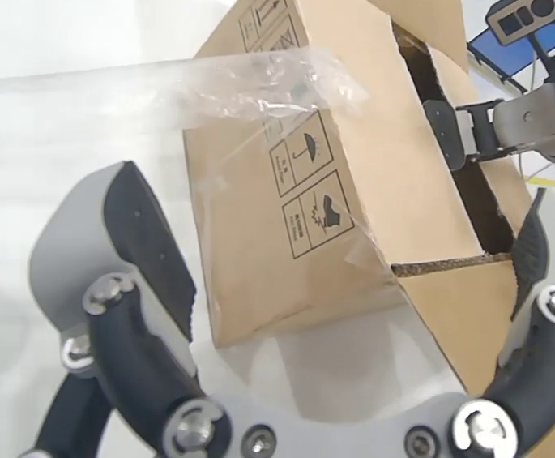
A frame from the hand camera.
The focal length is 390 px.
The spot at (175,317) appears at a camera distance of 10.0cm.
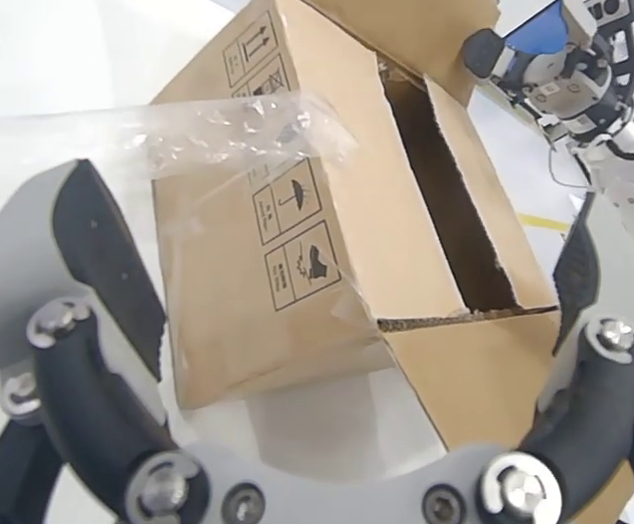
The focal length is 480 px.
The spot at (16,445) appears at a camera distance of 8.3cm.
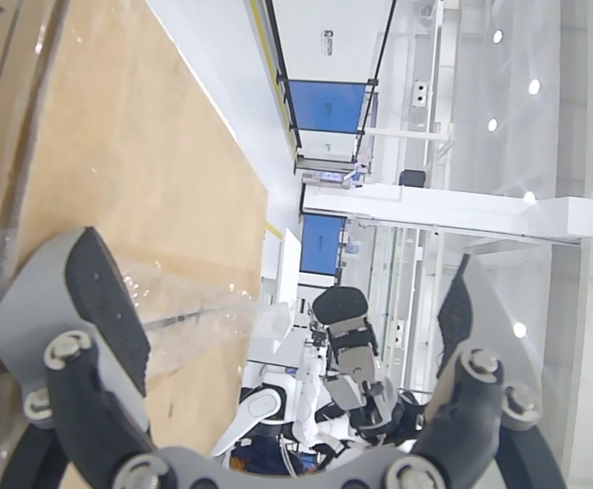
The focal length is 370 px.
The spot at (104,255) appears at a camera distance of 9.8cm.
